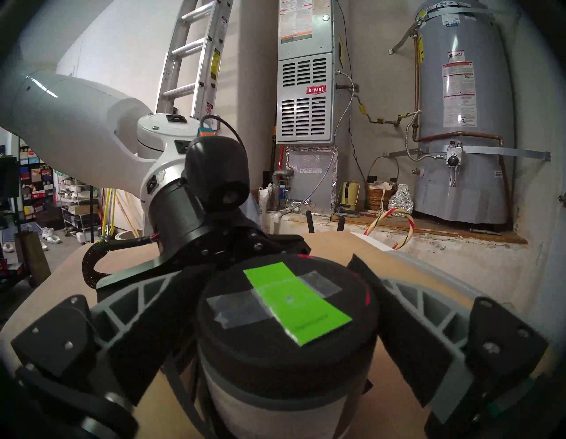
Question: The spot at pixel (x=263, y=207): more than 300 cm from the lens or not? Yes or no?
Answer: no

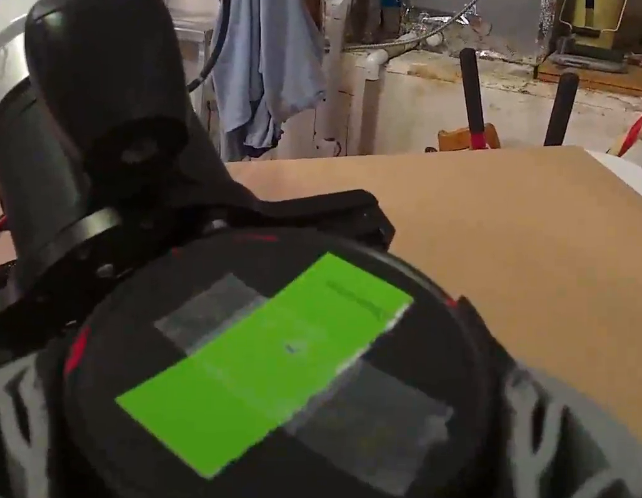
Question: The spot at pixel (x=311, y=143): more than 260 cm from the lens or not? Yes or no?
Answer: no

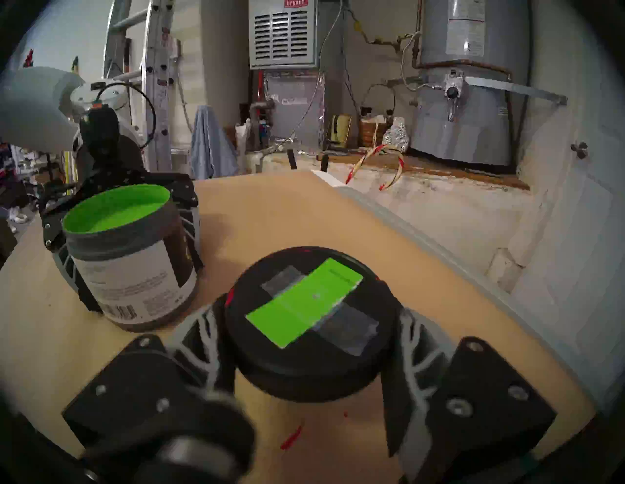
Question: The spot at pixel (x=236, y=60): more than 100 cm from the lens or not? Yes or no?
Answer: yes

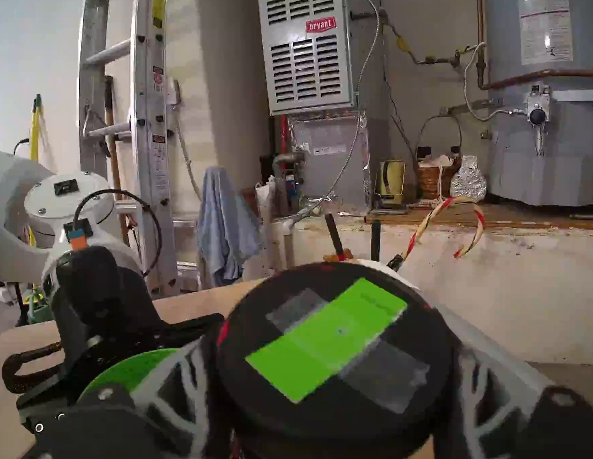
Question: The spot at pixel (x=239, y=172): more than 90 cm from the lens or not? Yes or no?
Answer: yes

